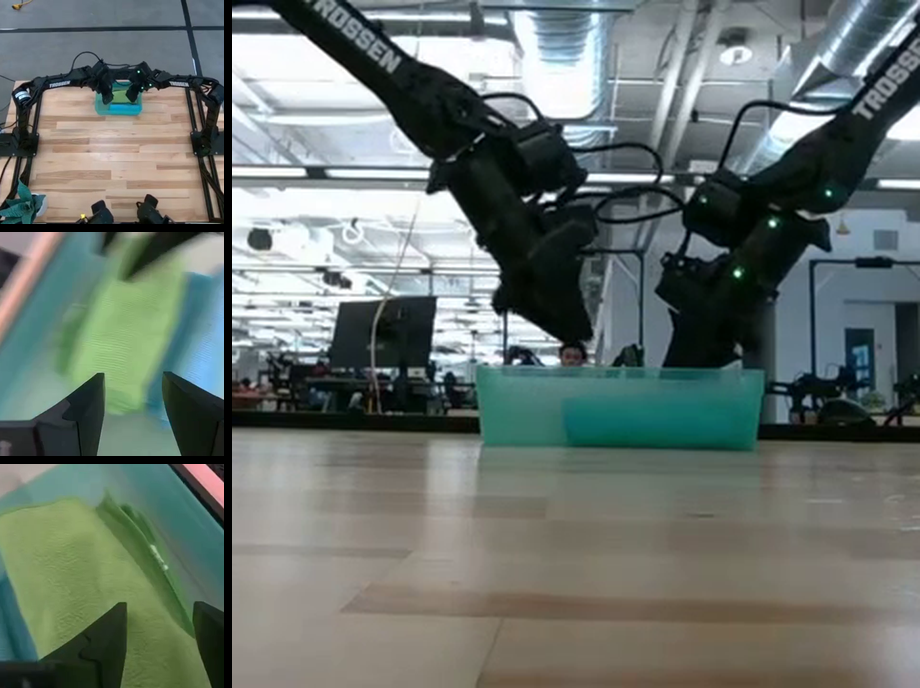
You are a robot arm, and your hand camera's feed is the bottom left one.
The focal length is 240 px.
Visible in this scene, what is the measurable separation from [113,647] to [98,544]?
82 mm

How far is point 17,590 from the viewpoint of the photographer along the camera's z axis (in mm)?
140

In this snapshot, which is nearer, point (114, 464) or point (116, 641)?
point (116, 641)

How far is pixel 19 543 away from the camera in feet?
0.489

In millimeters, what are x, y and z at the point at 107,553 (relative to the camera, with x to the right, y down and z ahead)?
(-2, -13, 140)

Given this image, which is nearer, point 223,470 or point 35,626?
point 35,626

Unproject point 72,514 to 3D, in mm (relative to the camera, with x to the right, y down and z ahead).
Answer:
(-25, -39, 153)

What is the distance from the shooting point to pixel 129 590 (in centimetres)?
12.9

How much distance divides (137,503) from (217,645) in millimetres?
148

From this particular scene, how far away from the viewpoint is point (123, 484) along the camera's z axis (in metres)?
0.206

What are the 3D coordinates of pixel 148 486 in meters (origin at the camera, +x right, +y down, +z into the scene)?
(0.032, -0.076, 0.199)

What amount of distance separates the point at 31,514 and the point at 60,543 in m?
0.032

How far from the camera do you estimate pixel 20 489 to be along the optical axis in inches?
8.83

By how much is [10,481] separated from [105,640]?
21.8 cm

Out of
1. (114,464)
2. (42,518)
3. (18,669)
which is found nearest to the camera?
(18,669)

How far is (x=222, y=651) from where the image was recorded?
7.4cm

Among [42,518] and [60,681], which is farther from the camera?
[42,518]

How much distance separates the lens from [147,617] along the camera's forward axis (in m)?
0.123

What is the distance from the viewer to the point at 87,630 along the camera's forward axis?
0.076 meters

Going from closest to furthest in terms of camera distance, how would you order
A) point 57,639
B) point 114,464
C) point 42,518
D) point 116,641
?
point 116,641 → point 57,639 → point 42,518 → point 114,464

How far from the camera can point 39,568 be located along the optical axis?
0.141 metres

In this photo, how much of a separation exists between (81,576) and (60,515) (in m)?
0.045
